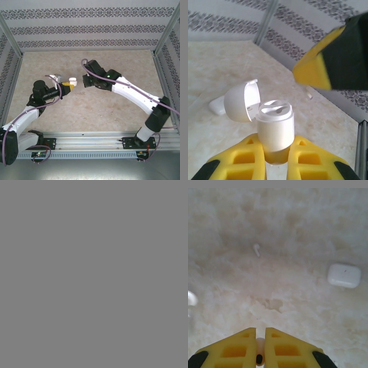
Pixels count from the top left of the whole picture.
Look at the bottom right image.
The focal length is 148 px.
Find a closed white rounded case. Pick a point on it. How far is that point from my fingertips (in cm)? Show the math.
Where the fingertips would meet: at (261, 335), depth ≈ 9.3 cm
Closed white rounded case: at (343, 275), depth ≈ 29.0 cm
Forward = object depth − fingertip depth = 29.0 − 9.3 = 19.7 cm
Right of the fingertips ≈ 16.5 cm
Down from the fingertips ≈ -4.3 cm
Distance = √(forward² + right² + down²) = √(19.7² + 16.5² + (-4.3)²) = 26.1 cm
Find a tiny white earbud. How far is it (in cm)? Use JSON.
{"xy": [260, 346], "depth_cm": 7.9}
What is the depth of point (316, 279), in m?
0.319
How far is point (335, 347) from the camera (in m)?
0.279
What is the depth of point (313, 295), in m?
0.311
